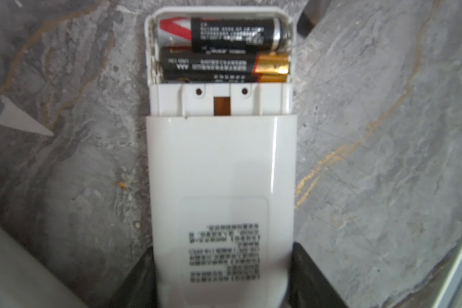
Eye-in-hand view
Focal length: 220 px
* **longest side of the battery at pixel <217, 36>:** 47 mm
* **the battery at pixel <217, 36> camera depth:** 78 mm
